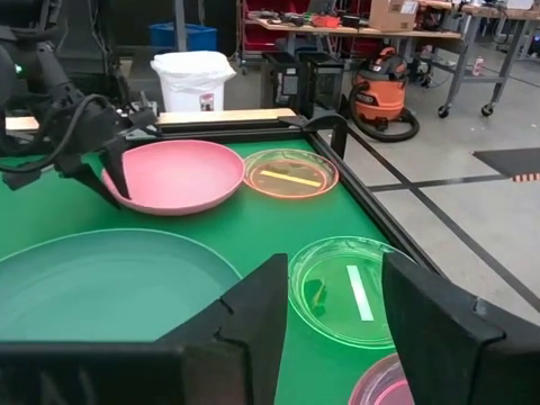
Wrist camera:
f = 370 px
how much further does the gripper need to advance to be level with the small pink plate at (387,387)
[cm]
Along where the gripper points, the separation between its tips and the small pink plate at (387,387) is 13.2 cm.
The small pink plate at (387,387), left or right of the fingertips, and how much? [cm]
The lateral offset of the small pink plate at (387,387) from the gripper fingertips is 6.3 cm to the right.
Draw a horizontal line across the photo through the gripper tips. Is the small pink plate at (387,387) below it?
Yes.
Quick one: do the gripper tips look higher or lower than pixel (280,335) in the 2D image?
In the 2D image, the gripper tips appear higher than pixel (280,335).
